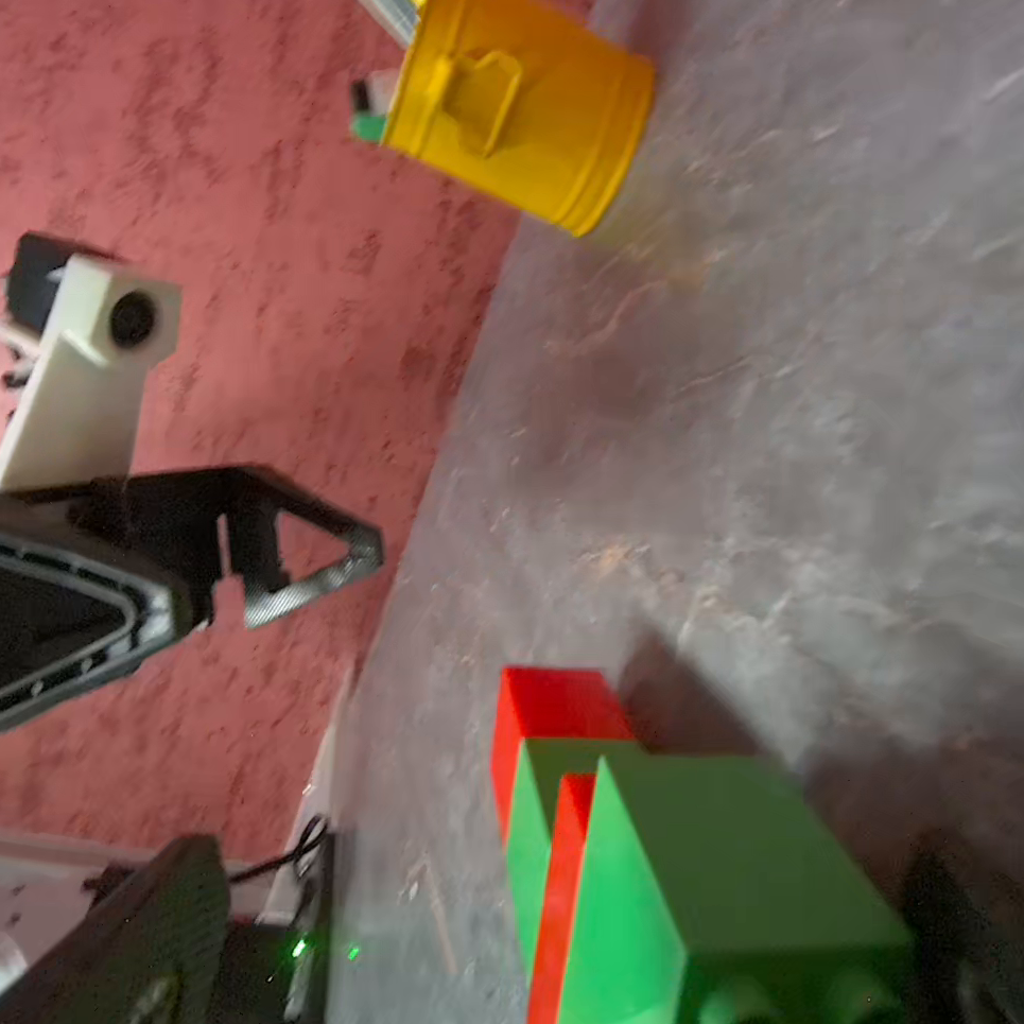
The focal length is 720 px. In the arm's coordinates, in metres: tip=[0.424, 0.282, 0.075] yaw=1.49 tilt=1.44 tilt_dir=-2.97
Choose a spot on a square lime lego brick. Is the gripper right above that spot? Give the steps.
Square lime lego brick: at (781, 987)
Where the gripper would land: (634, 899)
Offset right in the picture: about 0.014 m
Offset up in the picture: about -0.011 m
Picture right, in the arm's axes = (cos(yaw), sin(yaw)) = (cos(1.49), sin(1.49)) = (0.081, 0.997)
Picture up, in the arm's axes = (-sin(yaw), cos(yaw)) = (-0.997, 0.081)
Move = offset right * picture right + offset up * picture up = 0.014 * (0.081, 0.997) + (-0.011) * (-0.997, 0.081) = (0.012, 0.013) m
Goal = tip + move = (0.424, 0.282) + (0.012, 0.013) = (0.436, 0.295) m
Distance to move = sqrt(0.012^2 + 0.013^2) = 0.018 m
Lined up (within 0.02 m)? 0.018 < 0.02, so yes
